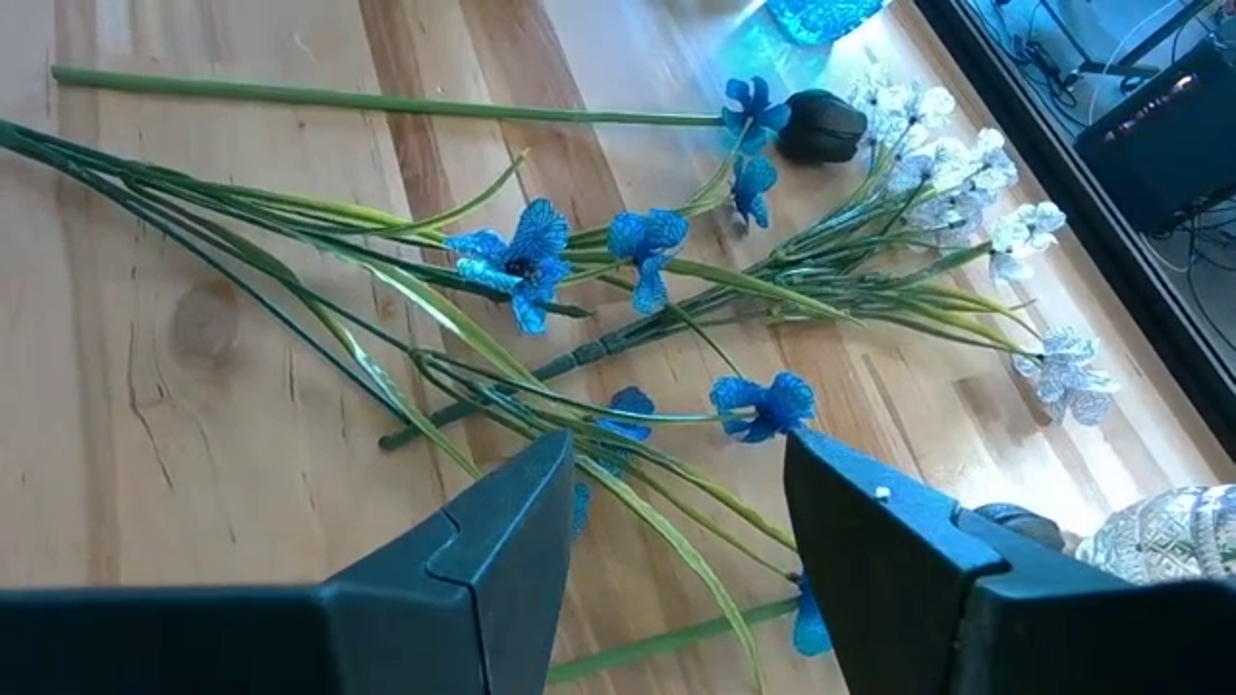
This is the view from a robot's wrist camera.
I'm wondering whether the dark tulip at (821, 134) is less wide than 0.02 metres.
no

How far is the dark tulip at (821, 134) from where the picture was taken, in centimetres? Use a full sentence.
The dark tulip at (821, 134) is at a depth of 30.8 centimetres.

